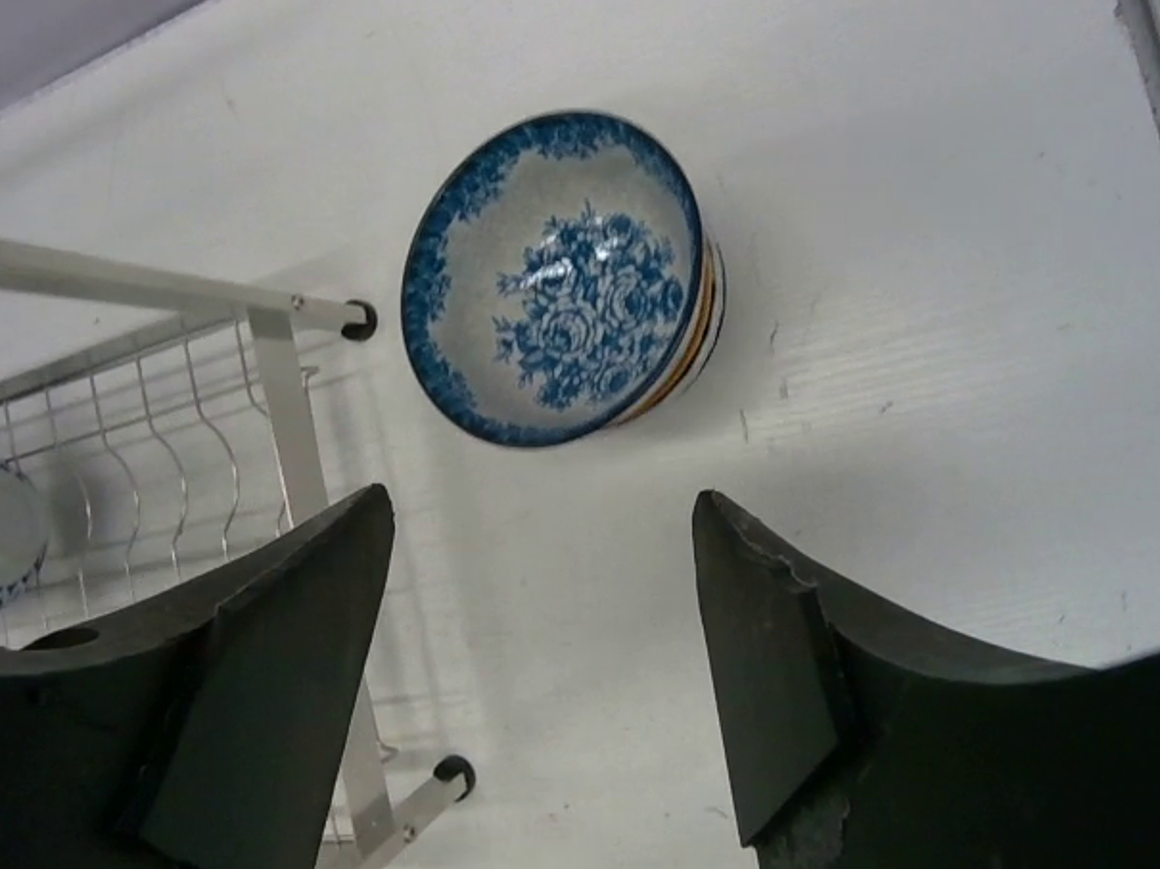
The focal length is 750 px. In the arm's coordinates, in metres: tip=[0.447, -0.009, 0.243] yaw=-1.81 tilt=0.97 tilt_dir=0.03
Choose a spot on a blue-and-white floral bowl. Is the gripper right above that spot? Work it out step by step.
Blue-and-white floral bowl: at (564, 281)
Where the gripper would land: (728, 476)
Error right in the picture ≈ -0.051 m
Error up in the picture ≈ 0.080 m
Picture right, in the arm's axes = (cos(yaw), sin(yaw)) = (cos(-1.81), sin(-1.81)) = (-0.237, -0.972)
Picture up, in the arm's axes = (-sin(yaw), cos(yaw)) = (0.972, -0.237)
Move = error right * picture right + error up * picture up = -0.051 * (-0.237, -0.972) + 0.080 * (0.972, -0.237) = (0.090, 0.031) m
New position = tip + move = (0.447, -0.009) + (0.090, 0.031) = (0.537, 0.022) m
Distance to move = sqrt(0.090^2 + 0.031^2) = 0.095 m
Lined up (within 0.02 m)? 0.095 >= 0.02, so no
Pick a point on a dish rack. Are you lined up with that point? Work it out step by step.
Dish rack: at (163, 438)
Where the gripper would land: (728, 476)
Error right in the picture ≈ -0.363 m
Error up in the picture ≈ 0.017 m
Picture right, in the arm's axes = (cos(yaw), sin(yaw)) = (cos(-1.81), sin(-1.81)) = (-0.237, -0.972)
Picture up, in the arm's axes = (-sin(yaw), cos(yaw)) = (0.972, -0.237)
Move = error right * picture right + error up * picture up = -0.363 * (-0.237, -0.972) + 0.017 * (0.972, -0.237) = (0.103, 0.349) m
New position = tip + move = (0.447, -0.009) + (0.103, 0.349) = (0.550, 0.340) m
Distance to move = sqrt(0.103^2 + 0.349^2) = 0.364 m
Lined up (within 0.02 m)? 0.364 >= 0.02, so no
